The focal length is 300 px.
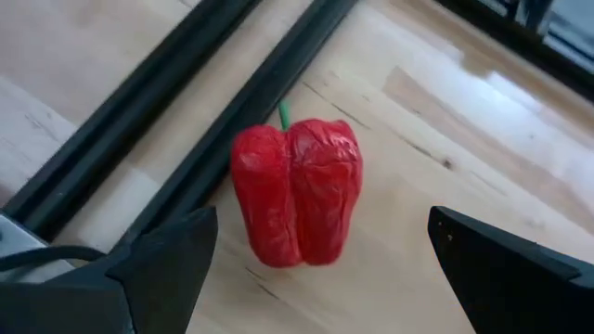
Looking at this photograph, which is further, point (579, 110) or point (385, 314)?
point (579, 110)

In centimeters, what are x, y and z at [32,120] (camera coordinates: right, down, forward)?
(-15.9, -3.0, 17.7)

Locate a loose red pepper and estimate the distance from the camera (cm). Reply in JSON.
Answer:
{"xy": [298, 189], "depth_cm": 13.6}

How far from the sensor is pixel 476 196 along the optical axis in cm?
20.7

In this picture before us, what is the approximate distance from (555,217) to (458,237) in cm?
18.0

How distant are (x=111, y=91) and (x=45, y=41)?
61 mm

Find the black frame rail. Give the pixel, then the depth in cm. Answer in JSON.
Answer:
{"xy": [249, 109], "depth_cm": 18.3}

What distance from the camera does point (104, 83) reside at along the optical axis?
0.184 metres

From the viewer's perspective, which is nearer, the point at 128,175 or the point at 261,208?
the point at 261,208

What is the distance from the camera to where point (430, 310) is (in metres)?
0.186

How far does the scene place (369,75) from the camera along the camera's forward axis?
0.711 ft

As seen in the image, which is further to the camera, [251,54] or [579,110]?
[579,110]

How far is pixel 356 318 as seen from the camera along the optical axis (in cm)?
17.9

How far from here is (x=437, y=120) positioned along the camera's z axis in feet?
0.707

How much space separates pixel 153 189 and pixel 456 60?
23.2 cm

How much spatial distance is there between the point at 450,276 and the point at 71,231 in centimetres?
18.7

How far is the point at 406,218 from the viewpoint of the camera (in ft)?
0.646

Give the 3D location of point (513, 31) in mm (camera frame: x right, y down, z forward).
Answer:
(161, -104, 222)

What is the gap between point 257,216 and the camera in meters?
0.138
